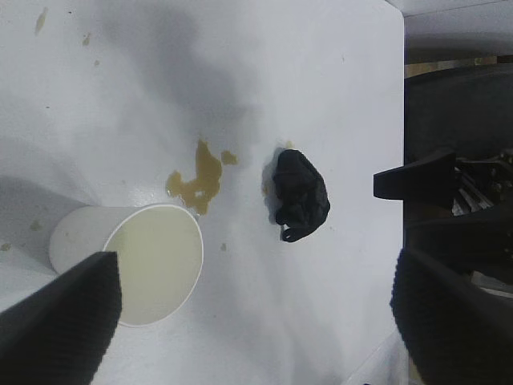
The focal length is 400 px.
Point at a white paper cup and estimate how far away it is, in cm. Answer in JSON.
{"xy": [159, 238], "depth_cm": 27.3}
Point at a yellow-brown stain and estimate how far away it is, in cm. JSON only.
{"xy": [228, 158], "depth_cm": 38.6}
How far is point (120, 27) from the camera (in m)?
0.29
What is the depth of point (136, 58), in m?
0.30
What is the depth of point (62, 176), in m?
0.26
